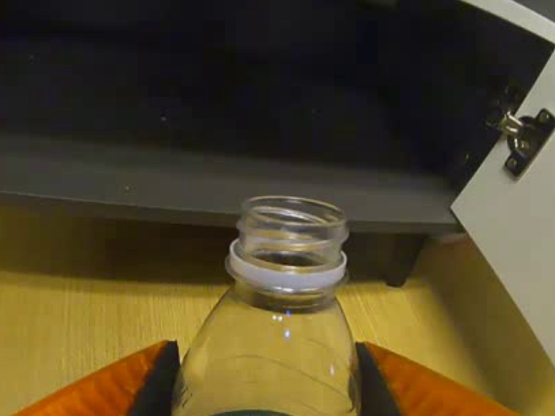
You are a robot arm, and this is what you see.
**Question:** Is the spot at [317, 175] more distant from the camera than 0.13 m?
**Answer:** yes

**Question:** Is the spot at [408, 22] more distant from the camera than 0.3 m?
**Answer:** yes

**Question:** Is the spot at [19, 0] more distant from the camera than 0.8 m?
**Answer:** no

